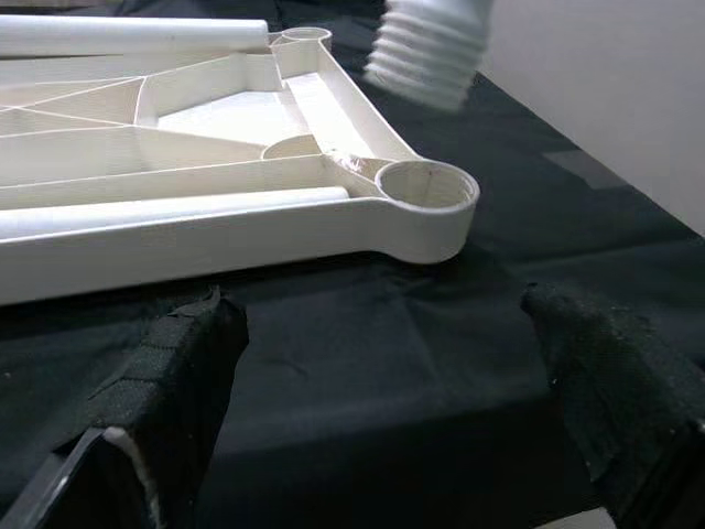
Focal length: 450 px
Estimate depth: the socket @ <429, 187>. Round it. Roughly 24 centimeters from the viewpoint.
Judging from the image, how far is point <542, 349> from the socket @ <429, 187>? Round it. Around 16 centimeters.
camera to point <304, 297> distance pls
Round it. Looks like 21 centimeters.
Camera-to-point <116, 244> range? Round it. 19 centimeters, roughly.
